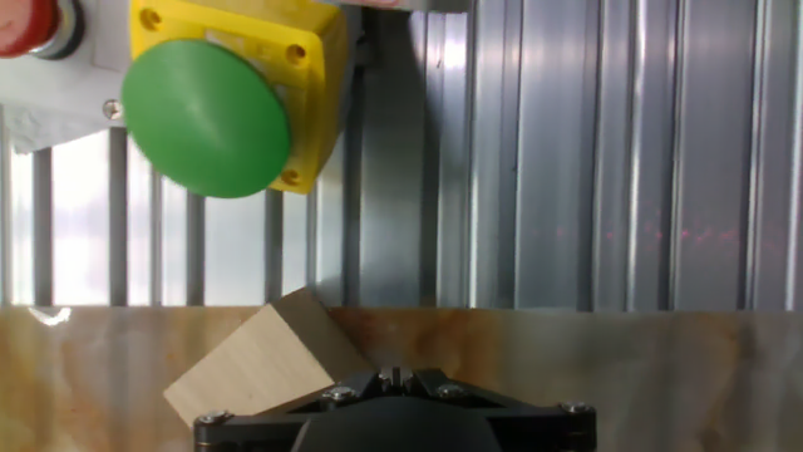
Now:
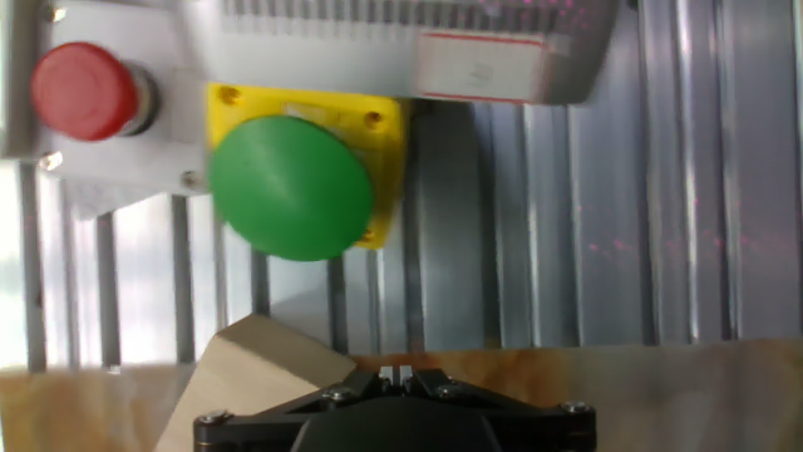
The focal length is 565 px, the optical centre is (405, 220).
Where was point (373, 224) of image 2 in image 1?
[297, 168]
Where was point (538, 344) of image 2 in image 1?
[474, 304]
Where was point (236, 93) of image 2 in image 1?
[158, 18]
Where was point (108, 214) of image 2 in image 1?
[47, 149]
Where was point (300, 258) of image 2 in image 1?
[218, 194]
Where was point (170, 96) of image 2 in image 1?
[94, 19]
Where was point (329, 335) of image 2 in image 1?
[265, 286]
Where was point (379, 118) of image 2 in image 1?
[303, 53]
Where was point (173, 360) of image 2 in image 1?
[106, 303]
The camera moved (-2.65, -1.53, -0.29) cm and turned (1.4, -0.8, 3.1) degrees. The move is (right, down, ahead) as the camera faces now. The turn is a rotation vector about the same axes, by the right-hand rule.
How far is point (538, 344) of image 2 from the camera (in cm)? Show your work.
Match in image 1: (474, 304)
Lens distortion: small
Corrected for the turn = (474, 304) rotated by (-1.4, 0.8, -3.1) degrees = (487, 314)
Disparity in x = 487 - 538 = -51 px
Pixels from centre = 487 - 405 = 82 px
Depth = (focal length · move right - pixels from centre · move ahead) / disparity = (565 · (-2.65) - 82 · (-0.29)) / (-51) = (-1497.25 - (-23.78)) / (-51) = -1473.47 / (-51) = 28.9 cm
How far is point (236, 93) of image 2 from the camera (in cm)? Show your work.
Match in image 1: (158, 18)
Lens distortion: small
Corrected for the turn = (158, 18) rotated by (-1.4, 0.8, -3.1) degrees = (159, 48)
Disparity in x = 159 - 236 = -77 px
Pixels from centre = 159 - 405 = -246 px
Depth = (focal length · move right - pixels from centre · move ahead) / disparity = (565 · (-2.65) - (-246) · (-0.29)) / (-77) = (-1497.25 - 71.34) / (-77) = -1568.59 / (-77) = 20.4 cm
